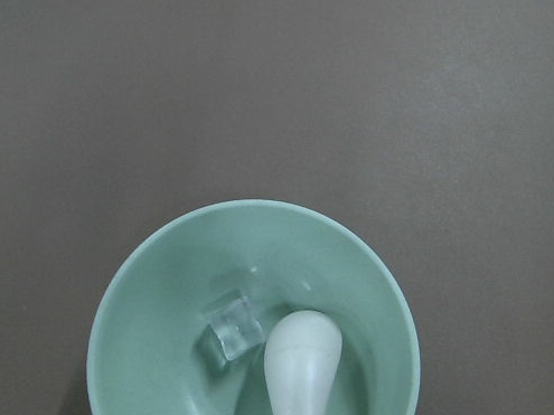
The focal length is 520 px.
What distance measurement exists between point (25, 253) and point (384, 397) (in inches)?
7.96

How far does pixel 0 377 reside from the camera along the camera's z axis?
0.827ft

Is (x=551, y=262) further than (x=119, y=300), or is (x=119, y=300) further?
(x=551, y=262)

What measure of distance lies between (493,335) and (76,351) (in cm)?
21.6

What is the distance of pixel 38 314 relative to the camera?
0.27 m

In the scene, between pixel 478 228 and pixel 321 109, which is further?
pixel 321 109

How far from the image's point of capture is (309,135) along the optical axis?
317 millimetres

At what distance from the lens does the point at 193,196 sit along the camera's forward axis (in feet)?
0.97

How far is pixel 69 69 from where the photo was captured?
0.33 m

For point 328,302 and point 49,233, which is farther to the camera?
point 49,233

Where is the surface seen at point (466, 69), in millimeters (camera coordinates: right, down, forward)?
(121, -88, 341)

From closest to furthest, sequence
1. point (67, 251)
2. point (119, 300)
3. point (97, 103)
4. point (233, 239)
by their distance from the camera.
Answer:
point (119, 300) < point (233, 239) < point (67, 251) < point (97, 103)

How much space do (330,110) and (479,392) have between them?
0.18 metres

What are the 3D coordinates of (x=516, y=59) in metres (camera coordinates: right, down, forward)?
(0.155, -0.096, 0.346)

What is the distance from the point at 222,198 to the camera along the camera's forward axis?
0.30m

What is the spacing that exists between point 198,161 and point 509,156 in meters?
0.19

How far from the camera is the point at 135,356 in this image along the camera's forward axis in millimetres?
233

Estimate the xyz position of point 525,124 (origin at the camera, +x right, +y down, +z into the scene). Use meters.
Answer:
(0.152, -0.051, 0.326)

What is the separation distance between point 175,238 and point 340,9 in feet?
0.69

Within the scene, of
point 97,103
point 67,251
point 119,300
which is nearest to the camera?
point 119,300

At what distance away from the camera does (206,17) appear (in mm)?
350

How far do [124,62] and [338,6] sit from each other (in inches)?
5.84

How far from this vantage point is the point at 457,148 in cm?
31.8
